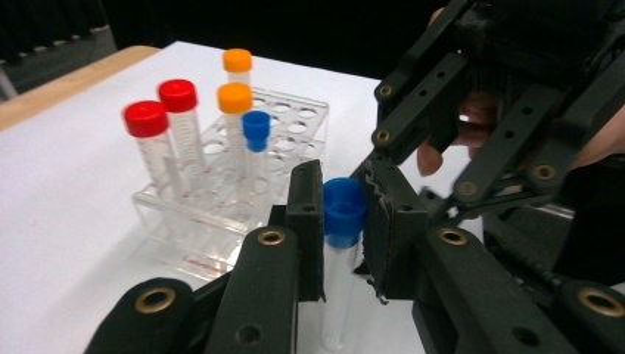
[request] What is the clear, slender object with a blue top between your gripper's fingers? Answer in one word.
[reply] Tube
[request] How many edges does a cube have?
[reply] A cube has twelve edges.
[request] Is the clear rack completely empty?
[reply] No, there are several capped tubes in the rack.
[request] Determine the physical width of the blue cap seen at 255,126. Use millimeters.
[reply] Approx. 14 millimetres.
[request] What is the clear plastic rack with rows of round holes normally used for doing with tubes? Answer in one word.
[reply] Holding
